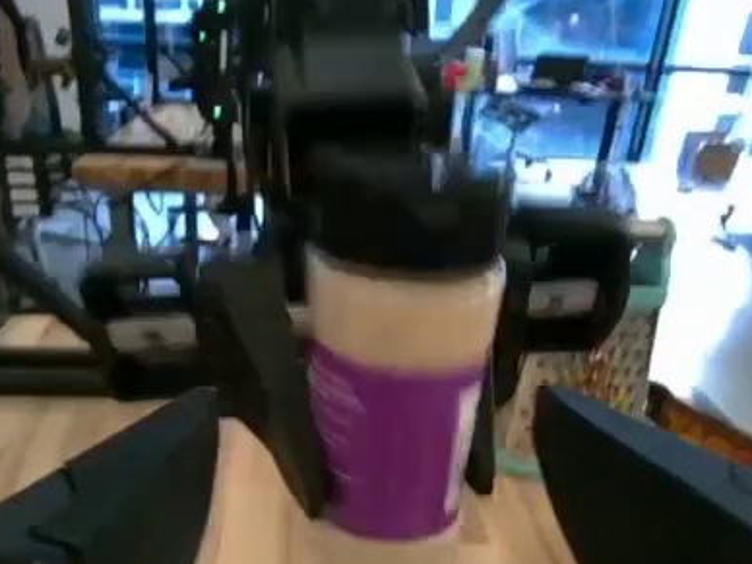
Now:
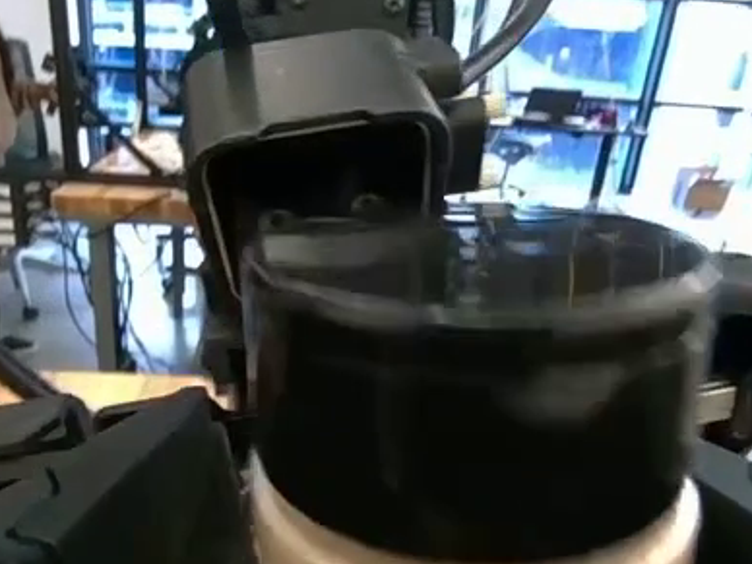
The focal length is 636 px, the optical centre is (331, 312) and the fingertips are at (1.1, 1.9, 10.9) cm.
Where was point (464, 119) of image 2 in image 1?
[436, 91]
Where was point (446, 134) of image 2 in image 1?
[426, 102]
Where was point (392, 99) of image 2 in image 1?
[395, 82]
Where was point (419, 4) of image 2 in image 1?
[406, 9]
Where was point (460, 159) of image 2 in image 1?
[432, 120]
